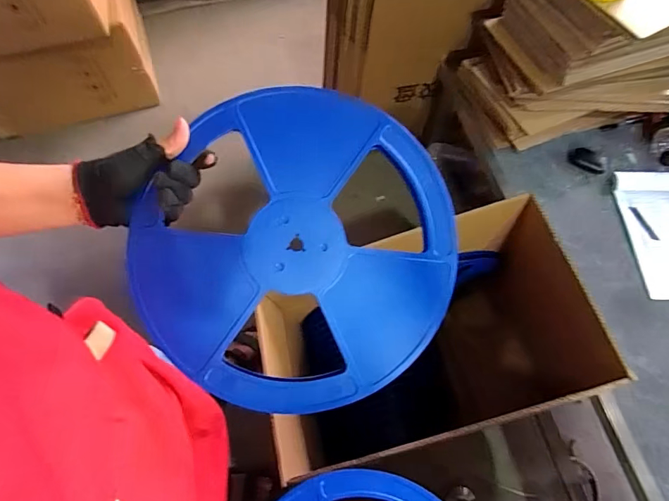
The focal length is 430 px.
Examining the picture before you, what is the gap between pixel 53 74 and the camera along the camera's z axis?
57.77 inches

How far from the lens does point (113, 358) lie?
427 mm

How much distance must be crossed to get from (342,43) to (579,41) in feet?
1.961

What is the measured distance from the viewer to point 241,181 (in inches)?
53.75

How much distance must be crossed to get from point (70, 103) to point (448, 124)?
135.2cm

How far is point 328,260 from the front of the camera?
16.97 inches

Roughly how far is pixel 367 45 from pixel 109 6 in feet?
3.770

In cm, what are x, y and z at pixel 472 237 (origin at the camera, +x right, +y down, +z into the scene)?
(29.5, -2.8, 91.6)

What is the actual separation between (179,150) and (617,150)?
1.095 metres

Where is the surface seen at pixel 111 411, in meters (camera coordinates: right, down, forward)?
(-0.193, 0.140, 0.371)

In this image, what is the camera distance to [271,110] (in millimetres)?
445

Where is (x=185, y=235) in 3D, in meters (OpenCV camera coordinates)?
(-0.148, -0.015, 0.427)

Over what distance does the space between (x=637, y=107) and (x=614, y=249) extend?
1.211 ft

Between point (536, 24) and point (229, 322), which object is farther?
point (536, 24)

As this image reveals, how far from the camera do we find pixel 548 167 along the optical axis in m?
1.055

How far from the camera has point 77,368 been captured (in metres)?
0.335

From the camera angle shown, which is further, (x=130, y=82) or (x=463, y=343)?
(x=130, y=82)

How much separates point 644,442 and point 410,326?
26.38 inches

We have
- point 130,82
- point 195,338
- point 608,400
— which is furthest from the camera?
point 130,82

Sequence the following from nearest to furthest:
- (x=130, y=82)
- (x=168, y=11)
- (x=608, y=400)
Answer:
1. (x=608, y=400)
2. (x=130, y=82)
3. (x=168, y=11)

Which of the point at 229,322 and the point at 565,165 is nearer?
the point at 229,322

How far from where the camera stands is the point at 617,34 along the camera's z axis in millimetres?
806

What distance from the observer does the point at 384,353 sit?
0.429 metres
